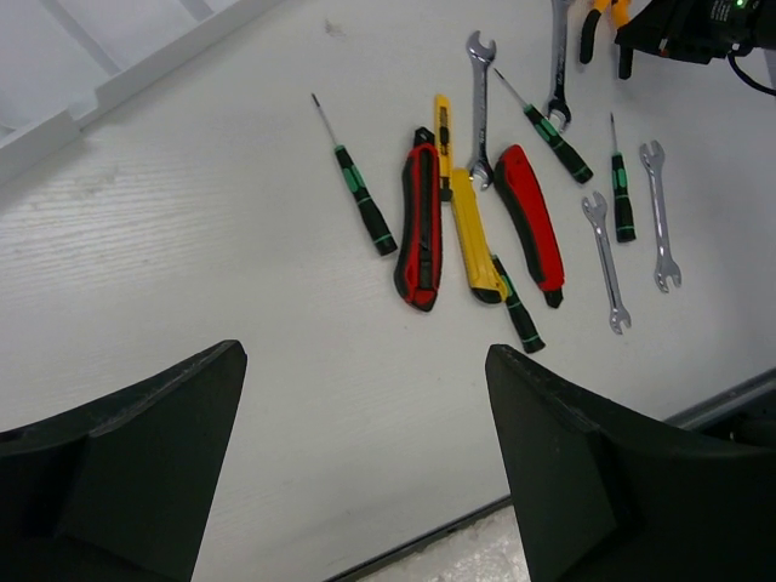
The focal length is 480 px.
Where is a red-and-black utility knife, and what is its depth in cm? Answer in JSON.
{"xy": [418, 269], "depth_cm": 39.4}
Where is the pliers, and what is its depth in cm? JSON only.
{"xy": [621, 17], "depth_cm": 50.8}
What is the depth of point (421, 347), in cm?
40.7
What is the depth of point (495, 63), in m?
0.463
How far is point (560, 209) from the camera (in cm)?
47.6
